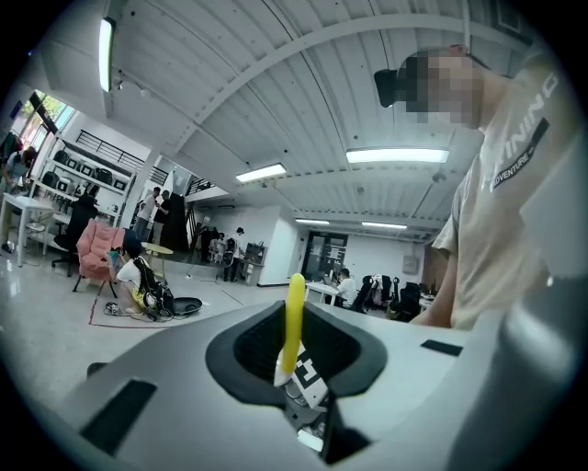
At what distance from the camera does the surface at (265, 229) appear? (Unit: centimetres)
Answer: roughly 458.0 cm
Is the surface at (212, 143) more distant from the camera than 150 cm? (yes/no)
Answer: yes
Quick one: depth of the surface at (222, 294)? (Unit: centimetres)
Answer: roughly 275.9 cm
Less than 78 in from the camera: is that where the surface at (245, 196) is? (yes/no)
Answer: no
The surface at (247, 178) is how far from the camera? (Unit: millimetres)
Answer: roughly 2543 mm
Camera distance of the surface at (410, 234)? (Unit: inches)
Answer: roughly 158.3 in
